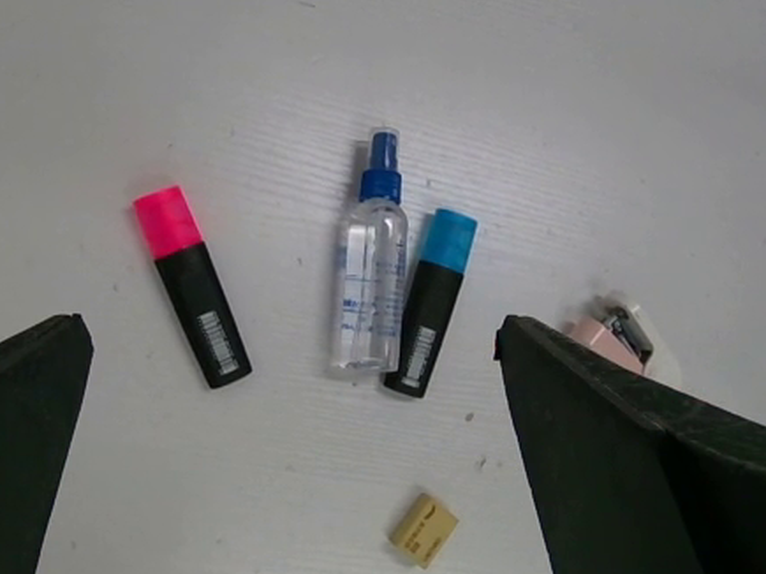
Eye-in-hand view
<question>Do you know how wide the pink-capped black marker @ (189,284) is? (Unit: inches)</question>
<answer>1.1 in, roughly.</answer>
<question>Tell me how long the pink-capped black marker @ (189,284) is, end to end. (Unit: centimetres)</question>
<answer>Somewhere around 10.4 cm.</answer>
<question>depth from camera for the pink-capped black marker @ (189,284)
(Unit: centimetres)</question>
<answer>Depth: 34.9 cm.</answer>
